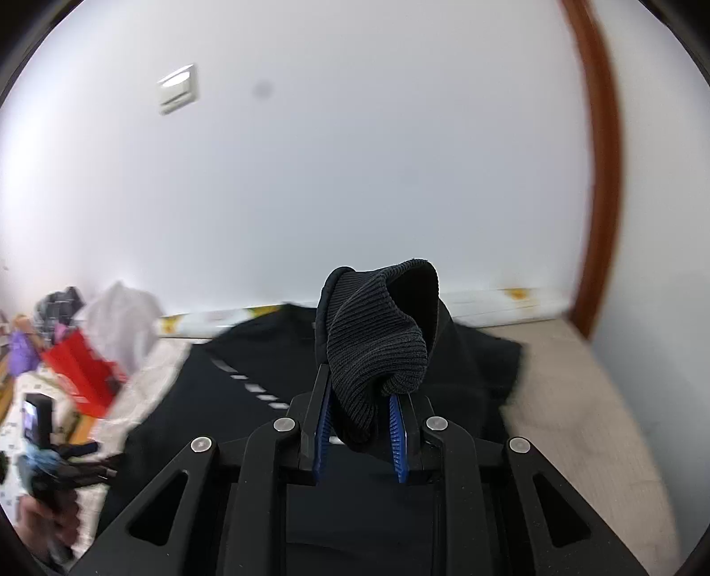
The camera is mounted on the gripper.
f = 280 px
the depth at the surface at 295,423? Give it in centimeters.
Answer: The surface at 295,423 appears at a camera distance of 7.5 cm.
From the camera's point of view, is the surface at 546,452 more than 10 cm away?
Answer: Yes
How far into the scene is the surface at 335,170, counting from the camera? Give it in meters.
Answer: The surface at 335,170 appears at a camera distance of 0.417 m.
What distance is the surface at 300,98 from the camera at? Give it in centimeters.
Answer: The estimated depth of the surface at 300,98 from the camera is 36.0 cm.
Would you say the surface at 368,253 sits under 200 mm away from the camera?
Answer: No
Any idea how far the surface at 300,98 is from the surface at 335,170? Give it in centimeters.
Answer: The actual distance between the surface at 300,98 and the surface at 335,170 is close to 14.0 cm.
